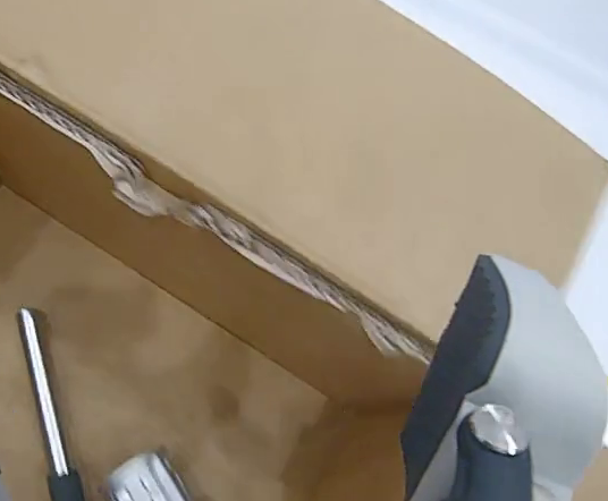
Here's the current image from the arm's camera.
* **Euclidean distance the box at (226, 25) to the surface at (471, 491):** 21.6 cm
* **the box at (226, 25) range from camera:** 23.8 cm
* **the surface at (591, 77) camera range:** 140.3 cm
